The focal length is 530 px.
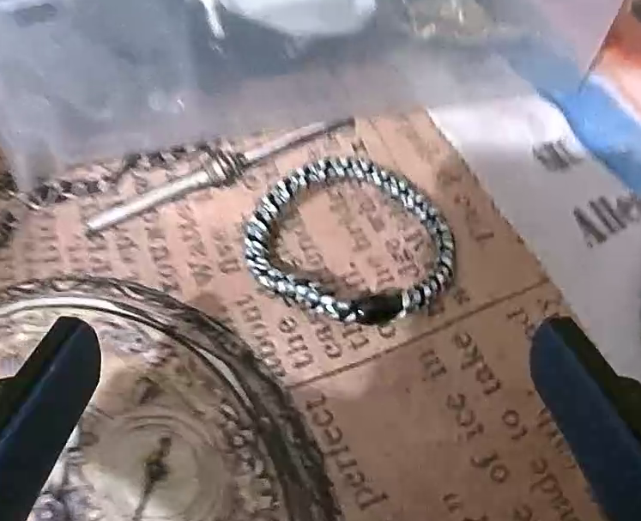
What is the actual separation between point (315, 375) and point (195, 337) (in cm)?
3.5

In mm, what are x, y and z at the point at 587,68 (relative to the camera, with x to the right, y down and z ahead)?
(128, -87, 214)

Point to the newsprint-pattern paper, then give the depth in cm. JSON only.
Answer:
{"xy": [402, 477], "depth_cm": 12.4}

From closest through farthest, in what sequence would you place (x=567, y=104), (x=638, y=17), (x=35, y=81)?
(x=35, y=81), (x=567, y=104), (x=638, y=17)

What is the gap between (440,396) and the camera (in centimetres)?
13.6

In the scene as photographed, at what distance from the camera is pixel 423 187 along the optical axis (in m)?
0.180

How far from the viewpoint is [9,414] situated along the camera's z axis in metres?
0.072

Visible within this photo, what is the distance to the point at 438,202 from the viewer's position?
0.176 m

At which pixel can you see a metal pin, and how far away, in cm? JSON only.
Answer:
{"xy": [213, 178], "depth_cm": 17.7}

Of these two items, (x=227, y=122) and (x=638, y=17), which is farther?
(x=638, y=17)

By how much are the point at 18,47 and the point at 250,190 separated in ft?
0.293

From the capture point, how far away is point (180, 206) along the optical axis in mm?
171

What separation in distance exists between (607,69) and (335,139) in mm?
166

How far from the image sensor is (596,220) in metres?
0.178

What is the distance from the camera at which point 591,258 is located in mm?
167

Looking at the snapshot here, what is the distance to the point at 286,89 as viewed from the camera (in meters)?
0.172

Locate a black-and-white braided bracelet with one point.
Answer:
[347,238]

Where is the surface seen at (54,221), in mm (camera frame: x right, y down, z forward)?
(-90, -10, 162)

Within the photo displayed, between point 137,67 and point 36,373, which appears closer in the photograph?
point 36,373

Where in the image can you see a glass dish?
(287, 48)

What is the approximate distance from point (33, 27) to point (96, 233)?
0.070 m
